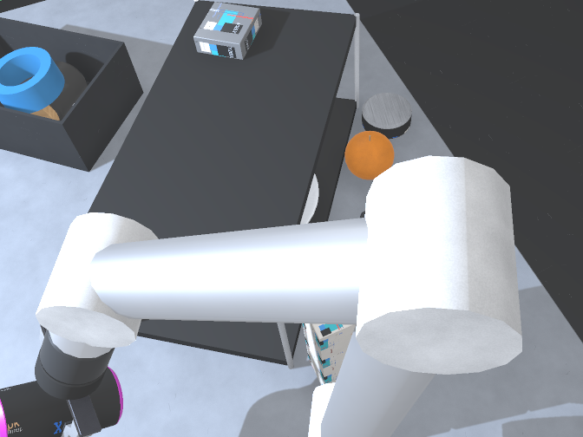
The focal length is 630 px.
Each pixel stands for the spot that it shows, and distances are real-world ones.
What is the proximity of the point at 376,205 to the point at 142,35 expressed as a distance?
3.548ft

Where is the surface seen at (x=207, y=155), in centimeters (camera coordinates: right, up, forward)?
(-11.0, 8.2, 82.7)

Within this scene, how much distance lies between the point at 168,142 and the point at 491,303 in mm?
636

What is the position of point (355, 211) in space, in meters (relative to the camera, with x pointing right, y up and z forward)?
(0.102, 0.010, 0.997)

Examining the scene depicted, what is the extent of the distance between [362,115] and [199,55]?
0.30 meters

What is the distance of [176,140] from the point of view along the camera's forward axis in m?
0.85

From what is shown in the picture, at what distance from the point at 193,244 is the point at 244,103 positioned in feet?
1.57

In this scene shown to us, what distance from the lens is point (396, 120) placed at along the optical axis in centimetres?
105.3

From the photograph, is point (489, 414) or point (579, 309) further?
point (579, 309)

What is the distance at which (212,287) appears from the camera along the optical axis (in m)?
0.40

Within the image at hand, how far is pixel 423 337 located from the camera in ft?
0.99

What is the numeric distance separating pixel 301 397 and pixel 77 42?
29.22 inches

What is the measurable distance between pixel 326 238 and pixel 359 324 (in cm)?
6.1

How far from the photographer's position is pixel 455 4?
2539mm

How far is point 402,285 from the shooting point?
289 mm

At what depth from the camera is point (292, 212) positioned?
76.3 cm

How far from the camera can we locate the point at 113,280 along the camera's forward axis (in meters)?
0.47

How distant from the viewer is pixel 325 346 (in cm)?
69.8

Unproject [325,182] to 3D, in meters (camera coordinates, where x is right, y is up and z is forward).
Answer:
(0.055, 0.058, 1.015)
